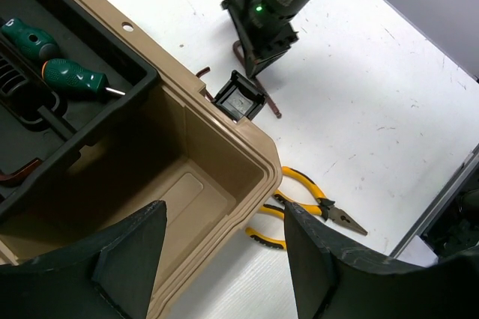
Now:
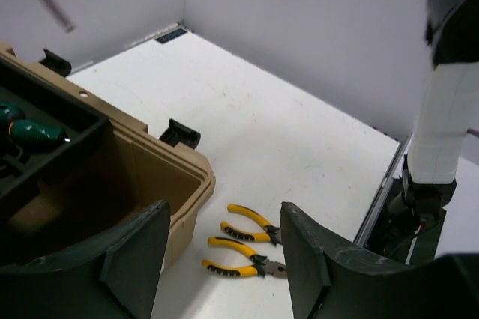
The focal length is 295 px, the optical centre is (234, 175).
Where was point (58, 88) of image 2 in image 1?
[98, 18]
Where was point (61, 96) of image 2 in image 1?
[101, 32]
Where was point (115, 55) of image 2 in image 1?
out of view
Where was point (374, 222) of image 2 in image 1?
[442, 209]
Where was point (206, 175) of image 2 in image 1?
[272, 169]
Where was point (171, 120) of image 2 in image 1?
[234, 72]
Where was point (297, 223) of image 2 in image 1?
on the gripper
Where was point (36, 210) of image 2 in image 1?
hidden
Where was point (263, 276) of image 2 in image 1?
hidden
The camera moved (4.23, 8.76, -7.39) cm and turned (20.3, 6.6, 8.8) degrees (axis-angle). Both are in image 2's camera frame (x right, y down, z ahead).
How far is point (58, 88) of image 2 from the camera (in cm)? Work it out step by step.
Same point in image 1: (98, 18)
Lens distortion: small
With the camera's turn undone = (98, 18) rotated by (-20.3, -6.6, -8.8) degrees = (57, 152)
Parallax in y = 152 − 88 = 64 px
Pixels from centre = 152 − 175 = -23 px
Depth = (focal length × move down − pixels from centre × move ahead) ÷ parallax = (295 × 8.76 − (-23) × (-7.39)) ÷ 64 = (2584.2 − 169.97) ÷ 64 = 2414.23 ÷ 64 = 37.7 cm
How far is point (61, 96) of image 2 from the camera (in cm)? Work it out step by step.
Same point in image 1: (101, 32)
Lens distortion: small
With the camera's turn undone = (101, 32) rotated by (-20.3, -6.6, -8.8) degrees = (60, 164)
Parallax in y = 164 − 96 = 68 px
Pixels from centre = 164 − 175 = -11 px
Depth = (focal length × move down − pixels from centre × move ahead) ÷ parallax = (295 × 8.76 − (-11) × (-7.39)) ÷ 68 = (2584.2 − 81.29) ÷ 68 = 2502.91 ÷ 68 = 36.8 cm
